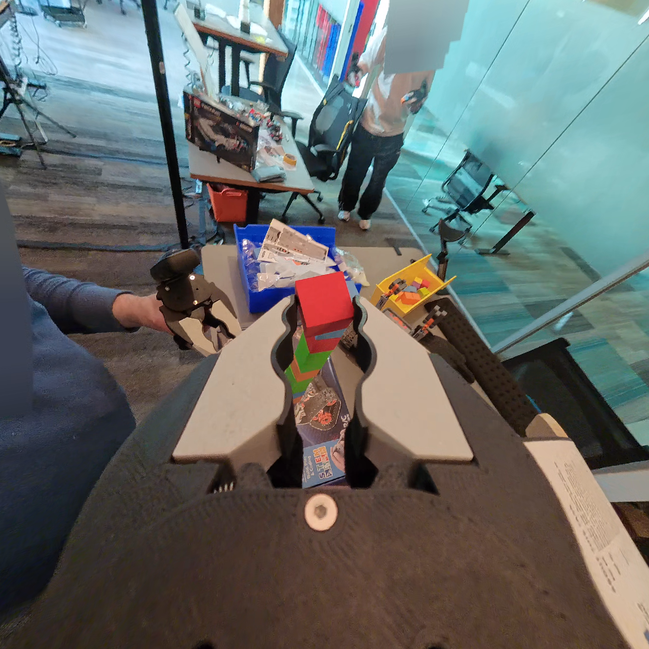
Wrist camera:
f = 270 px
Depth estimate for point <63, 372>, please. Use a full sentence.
The z-distance from the camera to point <63, 372> is 32.1 cm.
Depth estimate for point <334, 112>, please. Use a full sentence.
The z-distance from the camera to point <334, 112> is 234.6 cm.
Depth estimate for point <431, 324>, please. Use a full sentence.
The z-distance from the camera to point <431, 324> is 53.7 cm.
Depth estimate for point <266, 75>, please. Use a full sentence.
The z-distance from the camera to point <266, 75> is 259.5 cm.
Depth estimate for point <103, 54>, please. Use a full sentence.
The z-distance from the camera to point <103, 54> is 338.7 cm.
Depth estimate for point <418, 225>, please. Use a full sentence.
The z-distance from the camera to point <418, 225> is 328.6 cm.
